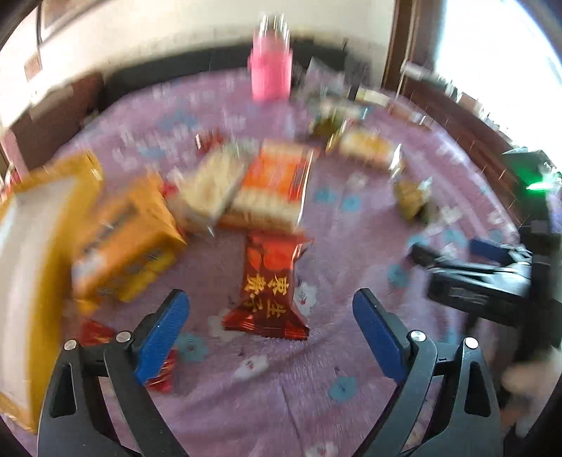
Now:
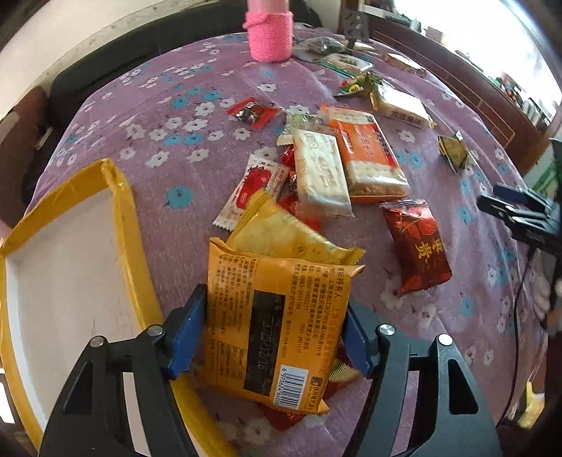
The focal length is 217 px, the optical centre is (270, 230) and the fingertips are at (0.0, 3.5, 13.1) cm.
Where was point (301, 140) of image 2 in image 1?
[207, 161]
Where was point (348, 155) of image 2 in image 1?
[246, 181]
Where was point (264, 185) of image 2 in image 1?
[168, 195]
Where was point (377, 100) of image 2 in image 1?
[337, 141]
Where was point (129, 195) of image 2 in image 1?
[95, 184]
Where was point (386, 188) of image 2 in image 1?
[269, 218]
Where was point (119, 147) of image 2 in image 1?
[114, 147]
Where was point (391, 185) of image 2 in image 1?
[275, 215]
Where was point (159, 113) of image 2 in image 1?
[149, 126]
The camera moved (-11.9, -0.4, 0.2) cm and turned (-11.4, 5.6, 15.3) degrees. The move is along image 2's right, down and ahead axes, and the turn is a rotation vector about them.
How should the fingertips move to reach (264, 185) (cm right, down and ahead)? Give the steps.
Match in image 1: (168, 195)
Lens distortion: too large to triangulate
Depth by eye ≈ 16.5 cm
Right of the camera = (x − centre x) × depth / focal length = (264 − 270) × 16.5 / 217 = -0.5 cm
Down from the camera = (y − centre y) × depth / focal length = (185 − 230) × 16.5 / 217 = -3.4 cm
From the fingertips = (right, down, depth) − fingertips = (-0.5, -3.4, 16.5) − (0.0, 3.5, 13.1) = (-0.5, -6.9, 3.4) cm
Would closing now pinch that exact spot? no
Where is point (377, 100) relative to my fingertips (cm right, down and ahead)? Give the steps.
Match in image 1: (337, 141)
Lens distortion: too large to triangulate
Depth by eye ≈ 22.2 cm
Right of the camera ≈ 14.0 cm
Down from the camera ≈ -17.1 cm
From the fingertips = (right, down, depth) − fingertips = (14.0, -17.1, 22.2) − (0.0, 3.5, 13.1) = (14.0, -20.6, 9.1) cm
Would closing now pinch that exact spot? no
